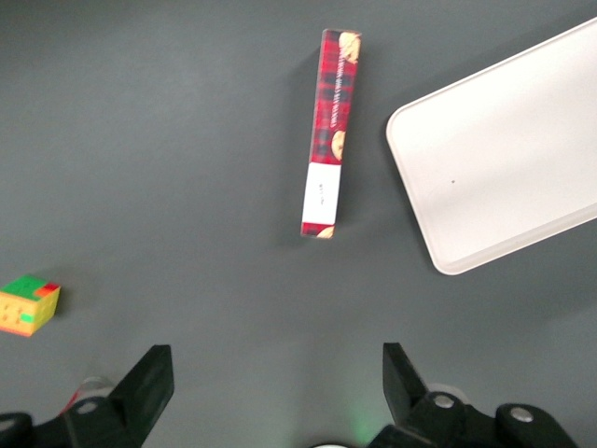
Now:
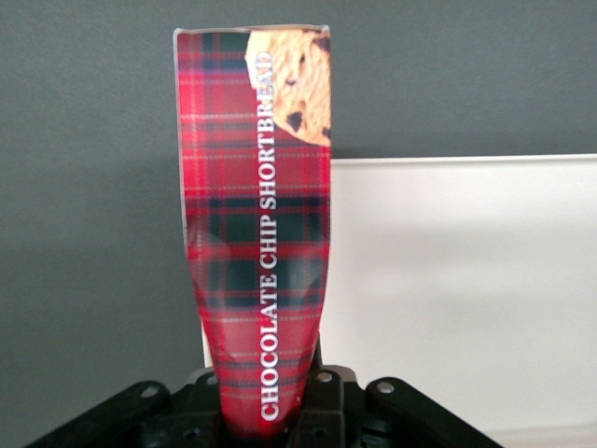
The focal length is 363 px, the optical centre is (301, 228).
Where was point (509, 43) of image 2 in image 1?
out of view
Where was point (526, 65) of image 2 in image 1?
out of view
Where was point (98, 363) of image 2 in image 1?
[361, 244]
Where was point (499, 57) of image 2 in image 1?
out of view
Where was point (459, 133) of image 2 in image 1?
[523, 30]
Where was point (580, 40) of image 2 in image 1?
out of view
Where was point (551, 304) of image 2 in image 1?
out of view
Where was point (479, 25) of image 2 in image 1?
out of view
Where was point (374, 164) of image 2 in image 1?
[478, 72]
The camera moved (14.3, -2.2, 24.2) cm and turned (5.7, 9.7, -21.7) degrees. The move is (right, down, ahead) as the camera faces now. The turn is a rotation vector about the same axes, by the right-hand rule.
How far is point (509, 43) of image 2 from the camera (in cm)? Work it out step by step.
In image 1: out of view, so can't triangulate
Depth ≈ 27.5 cm
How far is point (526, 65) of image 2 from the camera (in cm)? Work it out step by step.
In image 1: out of view, so can't triangulate
Depth ≈ 27.9 cm
